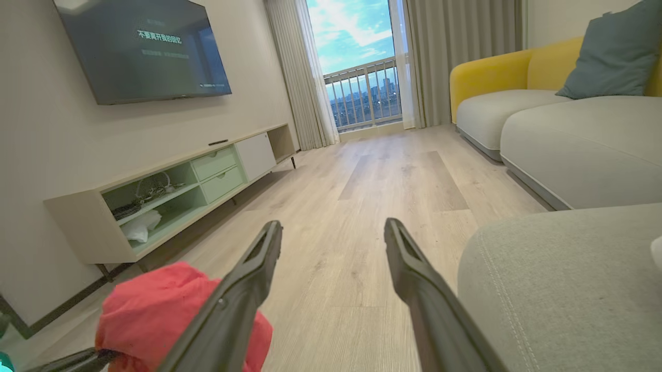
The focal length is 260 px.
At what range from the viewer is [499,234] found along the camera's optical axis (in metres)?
0.414

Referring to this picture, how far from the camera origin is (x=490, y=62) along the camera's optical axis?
235.5 cm

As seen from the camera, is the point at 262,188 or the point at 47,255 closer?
the point at 47,255

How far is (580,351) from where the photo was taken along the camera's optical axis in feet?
0.717

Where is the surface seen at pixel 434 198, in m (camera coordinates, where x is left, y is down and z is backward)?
(-0.566, 0.065, -1.403)

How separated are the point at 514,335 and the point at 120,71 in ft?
6.455

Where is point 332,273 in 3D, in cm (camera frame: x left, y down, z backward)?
(-0.8, 33.4, -99.0)

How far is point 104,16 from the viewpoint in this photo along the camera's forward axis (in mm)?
1347

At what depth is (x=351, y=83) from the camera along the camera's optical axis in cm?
378.5

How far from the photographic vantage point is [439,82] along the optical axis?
3.332 m

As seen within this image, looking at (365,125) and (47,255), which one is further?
(365,125)

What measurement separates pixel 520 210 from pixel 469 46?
2.896 meters

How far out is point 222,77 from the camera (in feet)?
7.401

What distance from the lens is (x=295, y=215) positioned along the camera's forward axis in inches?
63.48

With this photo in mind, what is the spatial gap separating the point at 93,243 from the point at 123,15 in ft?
4.295

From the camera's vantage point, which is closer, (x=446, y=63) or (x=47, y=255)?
(x=47, y=255)

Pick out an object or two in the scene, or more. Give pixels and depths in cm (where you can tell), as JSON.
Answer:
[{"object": "TV cabinet", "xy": [166, 191], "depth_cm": 142.5}, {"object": "held garment", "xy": [155, 315]}, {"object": "seat", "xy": [558, 290], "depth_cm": 27.9}]

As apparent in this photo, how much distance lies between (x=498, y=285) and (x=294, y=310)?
68.5 cm
